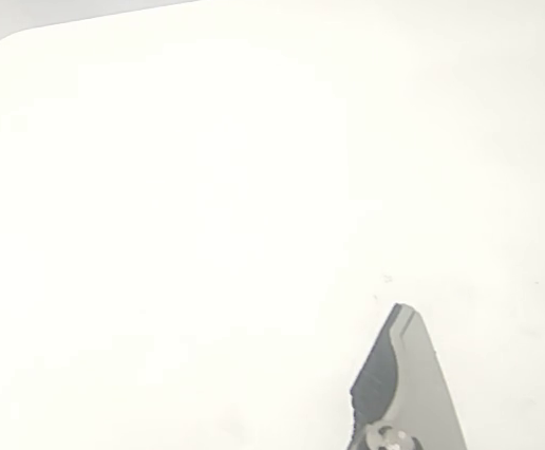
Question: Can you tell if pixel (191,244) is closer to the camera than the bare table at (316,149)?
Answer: Yes

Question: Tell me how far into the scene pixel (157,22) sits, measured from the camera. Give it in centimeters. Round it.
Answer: Around 52 centimeters.

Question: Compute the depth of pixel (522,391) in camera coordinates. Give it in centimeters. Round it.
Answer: That's 29 centimeters.

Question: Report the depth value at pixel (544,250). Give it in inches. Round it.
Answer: I'd say 14 inches.

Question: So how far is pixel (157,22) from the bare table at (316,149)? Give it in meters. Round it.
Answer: Best guess: 0.24 meters.

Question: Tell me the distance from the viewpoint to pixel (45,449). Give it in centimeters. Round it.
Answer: I'd estimate 24 centimeters.

